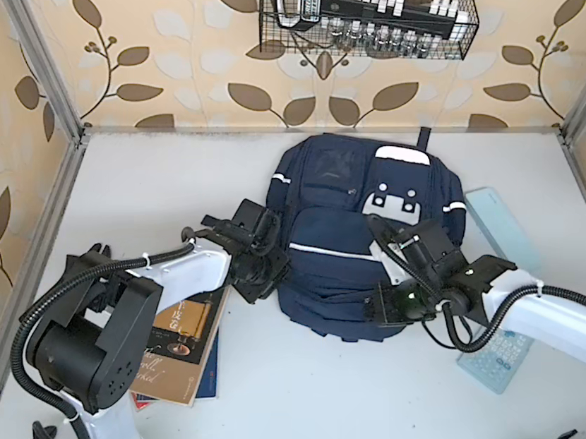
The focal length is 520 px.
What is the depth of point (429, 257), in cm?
69.0
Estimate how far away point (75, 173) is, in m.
1.167
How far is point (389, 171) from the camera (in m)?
1.083
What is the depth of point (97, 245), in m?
1.022
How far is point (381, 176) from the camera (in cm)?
108.2
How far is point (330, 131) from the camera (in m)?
1.244
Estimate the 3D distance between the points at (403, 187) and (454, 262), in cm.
38.8
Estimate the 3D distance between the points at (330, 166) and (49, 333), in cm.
70.2
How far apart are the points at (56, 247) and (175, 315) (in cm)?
32.0
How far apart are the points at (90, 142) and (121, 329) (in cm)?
83.4
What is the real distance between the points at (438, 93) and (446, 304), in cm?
66.9
